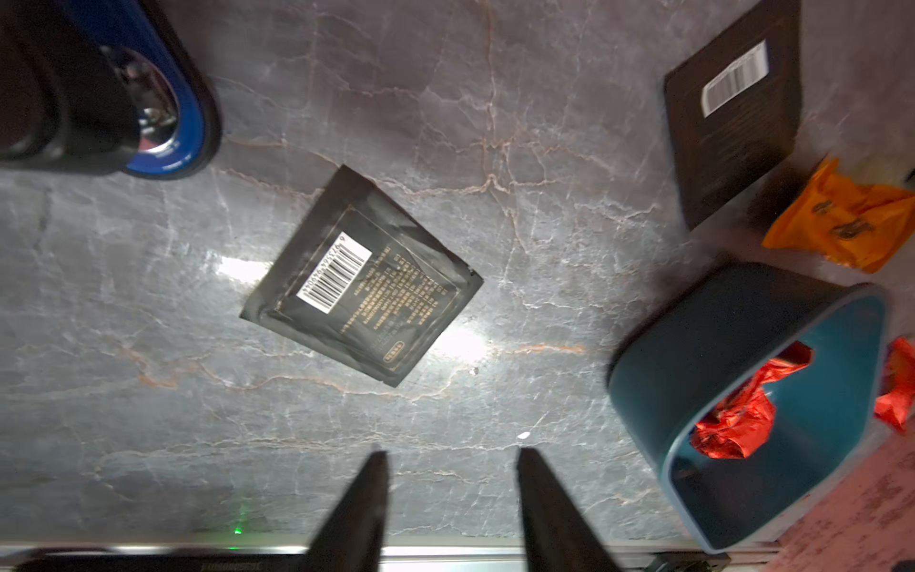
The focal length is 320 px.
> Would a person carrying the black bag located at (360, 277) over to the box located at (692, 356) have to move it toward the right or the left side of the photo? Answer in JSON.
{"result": "right"}
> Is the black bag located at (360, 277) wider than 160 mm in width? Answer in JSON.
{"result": false}
